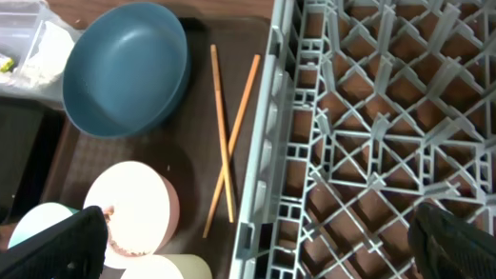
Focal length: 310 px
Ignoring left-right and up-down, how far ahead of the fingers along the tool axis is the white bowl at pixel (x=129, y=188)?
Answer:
25.6 cm
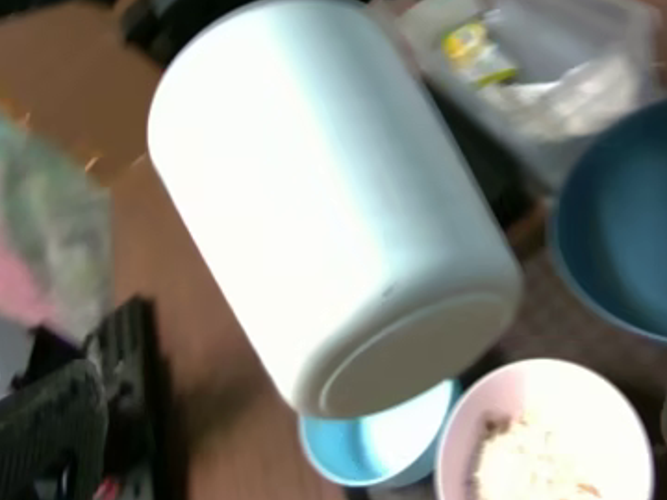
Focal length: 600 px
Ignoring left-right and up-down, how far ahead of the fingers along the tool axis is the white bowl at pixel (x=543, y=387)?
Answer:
21.7 cm
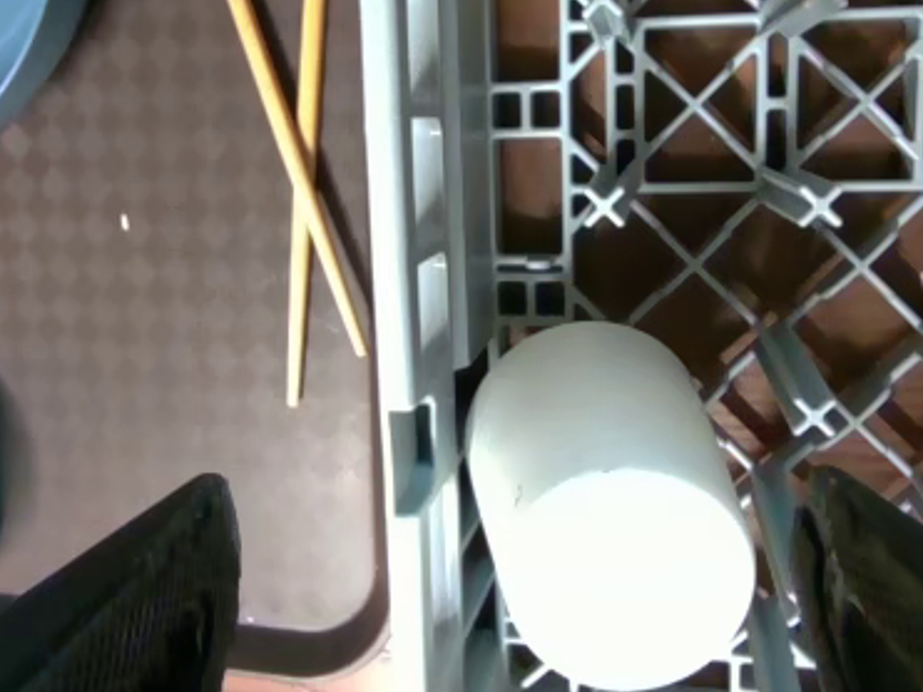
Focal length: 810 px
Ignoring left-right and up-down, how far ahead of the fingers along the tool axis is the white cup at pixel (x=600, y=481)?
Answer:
7.0 cm
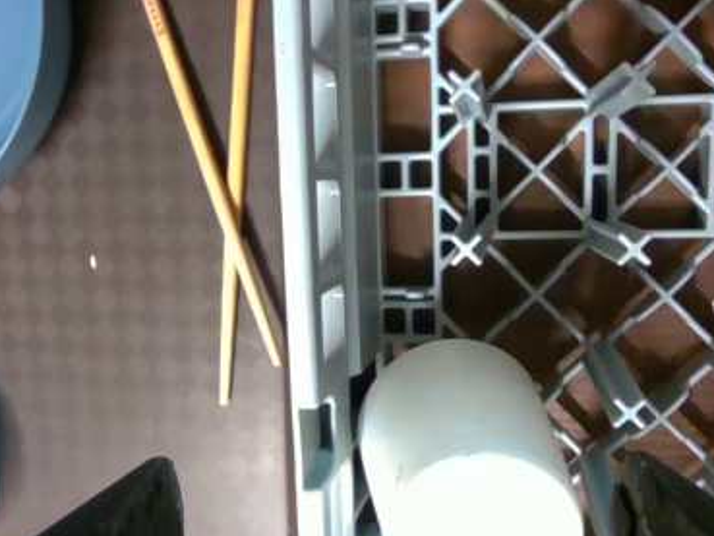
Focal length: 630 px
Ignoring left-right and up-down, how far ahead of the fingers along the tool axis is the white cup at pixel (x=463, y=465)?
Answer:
7.0 cm
